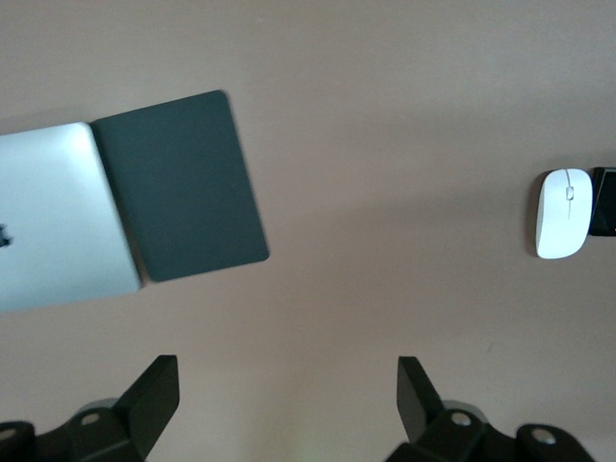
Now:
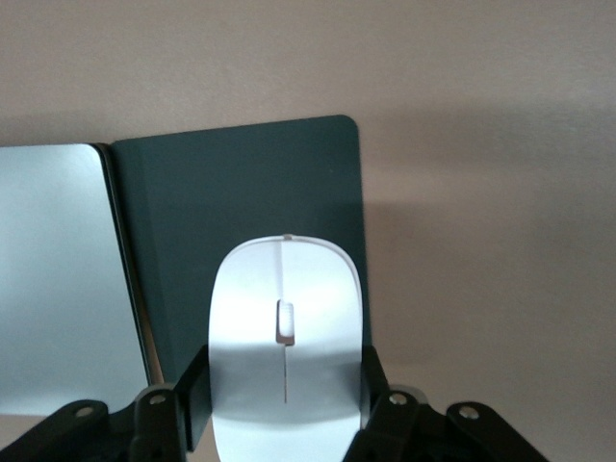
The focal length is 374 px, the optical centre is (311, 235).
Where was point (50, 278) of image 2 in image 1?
[68, 204]
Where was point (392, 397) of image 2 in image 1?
on the gripper
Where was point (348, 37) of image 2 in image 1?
[214, 47]
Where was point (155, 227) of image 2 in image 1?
[126, 166]
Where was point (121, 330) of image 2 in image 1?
[114, 230]
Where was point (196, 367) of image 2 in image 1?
on the gripper
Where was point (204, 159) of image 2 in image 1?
[148, 122]
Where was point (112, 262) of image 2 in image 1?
[103, 188]
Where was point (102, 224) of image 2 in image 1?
[95, 166]
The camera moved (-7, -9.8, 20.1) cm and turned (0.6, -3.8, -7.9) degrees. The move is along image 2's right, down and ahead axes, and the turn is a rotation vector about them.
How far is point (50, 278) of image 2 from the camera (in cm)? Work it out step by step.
Match in image 1: (68, 204)
Lens distortion: small
With the camera's turn undone = (68, 204) rotated by (-0.6, 3.8, 7.9) degrees = (108, 179)
Shift in y = 179 - 278 = -99 px
Pixels from centre = 179 - 235 = -56 px
Depth = (focal length · move down - pixels from centre · move ahead) / shift = (374 · (-9.8) - (-56) · 20.1) / (-99) = (-3665.2 - (-1125.6)) / (-99) = -2539.6 / (-99) = 25.7 cm
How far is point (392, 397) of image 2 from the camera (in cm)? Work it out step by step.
Match in image 1: it moves with the camera, so can't triangulate
Estimated depth ≈ 11.5 cm
